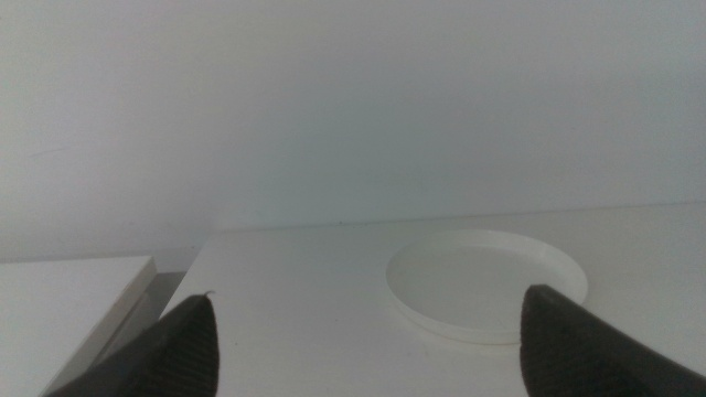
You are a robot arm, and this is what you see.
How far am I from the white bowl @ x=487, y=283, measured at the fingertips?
39.2 cm

